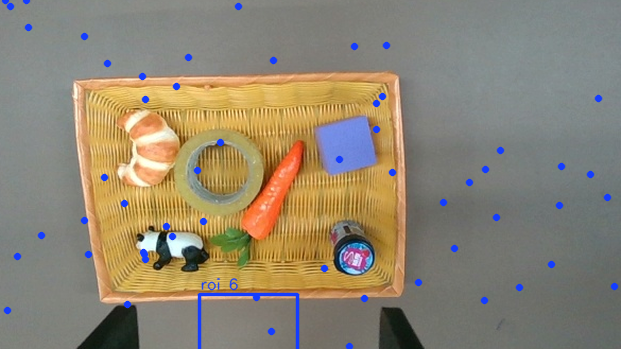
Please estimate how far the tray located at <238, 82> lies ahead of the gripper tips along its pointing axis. 13.5 inches.
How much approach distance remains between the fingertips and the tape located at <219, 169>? 16.2 inches.
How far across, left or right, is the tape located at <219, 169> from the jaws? Left: 3.2 inches.
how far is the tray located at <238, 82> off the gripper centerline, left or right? Left: 1.8 inches.
